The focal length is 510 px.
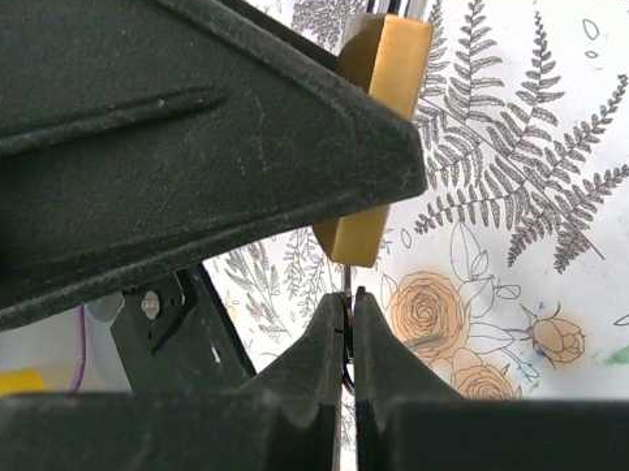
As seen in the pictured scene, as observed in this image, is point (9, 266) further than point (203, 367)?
No

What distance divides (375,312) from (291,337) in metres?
0.162

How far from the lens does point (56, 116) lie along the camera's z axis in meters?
0.076

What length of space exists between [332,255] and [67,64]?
5.3cm

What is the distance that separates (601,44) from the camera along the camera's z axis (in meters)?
0.172

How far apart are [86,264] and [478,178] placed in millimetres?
162

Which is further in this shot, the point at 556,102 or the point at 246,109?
the point at 556,102

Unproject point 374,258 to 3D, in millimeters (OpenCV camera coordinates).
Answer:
(12, 4, 98)

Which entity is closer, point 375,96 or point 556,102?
point 375,96

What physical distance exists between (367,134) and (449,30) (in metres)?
0.159

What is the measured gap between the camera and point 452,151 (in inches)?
8.39

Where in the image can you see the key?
(345, 281)

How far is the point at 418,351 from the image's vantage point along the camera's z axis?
22.3 centimetres

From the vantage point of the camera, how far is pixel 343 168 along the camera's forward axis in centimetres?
8.4

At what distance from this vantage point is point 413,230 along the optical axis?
0.226 meters

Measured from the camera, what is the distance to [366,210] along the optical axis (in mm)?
94

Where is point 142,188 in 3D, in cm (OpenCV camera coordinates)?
(-2.7, -0.7, 8.2)

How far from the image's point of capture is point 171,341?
1.210ft
